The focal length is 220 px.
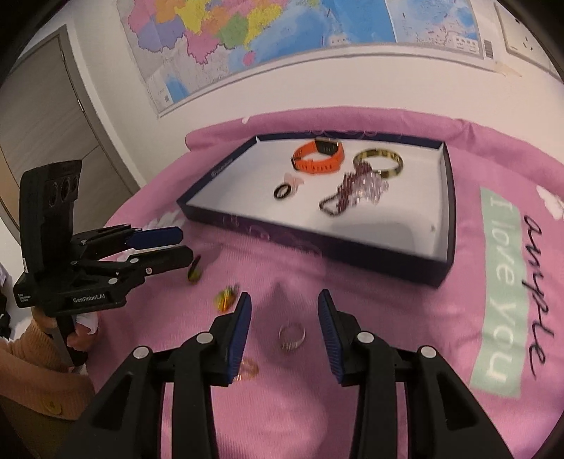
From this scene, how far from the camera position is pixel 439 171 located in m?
0.195

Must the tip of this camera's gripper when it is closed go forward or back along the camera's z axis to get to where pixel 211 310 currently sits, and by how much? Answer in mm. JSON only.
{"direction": "forward", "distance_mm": 38}

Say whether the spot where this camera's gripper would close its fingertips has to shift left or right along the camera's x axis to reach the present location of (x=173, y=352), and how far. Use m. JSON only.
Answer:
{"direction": "left", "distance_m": 0.046}

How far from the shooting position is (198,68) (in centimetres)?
37.1

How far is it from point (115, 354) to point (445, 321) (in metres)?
0.296

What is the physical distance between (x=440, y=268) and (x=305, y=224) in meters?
0.125

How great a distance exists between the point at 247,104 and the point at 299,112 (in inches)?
5.54

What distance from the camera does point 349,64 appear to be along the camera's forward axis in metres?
0.239

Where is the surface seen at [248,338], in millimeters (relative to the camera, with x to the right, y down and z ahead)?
(-25, 67, 143)

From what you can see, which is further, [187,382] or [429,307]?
[429,307]

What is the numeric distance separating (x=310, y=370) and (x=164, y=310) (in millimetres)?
148

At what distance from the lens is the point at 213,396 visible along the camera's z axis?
0.116m

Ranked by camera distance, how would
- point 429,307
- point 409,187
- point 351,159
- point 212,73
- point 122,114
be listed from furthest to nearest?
1. point 122,114
2. point 212,73
3. point 351,159
4. point 409,187
5. point 429,307

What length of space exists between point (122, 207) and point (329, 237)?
20.36 inches

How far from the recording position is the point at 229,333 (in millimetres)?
82

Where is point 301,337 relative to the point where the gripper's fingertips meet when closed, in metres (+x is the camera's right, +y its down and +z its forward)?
(0.011, 0.025, 0.003)

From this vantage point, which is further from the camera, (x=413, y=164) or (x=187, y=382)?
(x=413, y=164)

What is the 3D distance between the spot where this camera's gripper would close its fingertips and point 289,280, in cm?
3.7

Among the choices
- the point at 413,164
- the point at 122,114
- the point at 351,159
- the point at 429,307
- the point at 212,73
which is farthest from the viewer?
the point at 122,114

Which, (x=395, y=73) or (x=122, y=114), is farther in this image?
(x=122, y=114)

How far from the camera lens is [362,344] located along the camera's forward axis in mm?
71

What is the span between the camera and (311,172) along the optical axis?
247mm

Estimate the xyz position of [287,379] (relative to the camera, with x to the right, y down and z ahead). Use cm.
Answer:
(0.2, 8.4, 11.6)

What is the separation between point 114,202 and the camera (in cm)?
107.4

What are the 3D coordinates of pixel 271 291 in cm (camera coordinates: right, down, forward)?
(-0.9, 3.6, 16.4)

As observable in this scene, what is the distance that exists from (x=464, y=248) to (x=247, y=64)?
18.34 inches

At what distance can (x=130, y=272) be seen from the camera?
0.125 meters
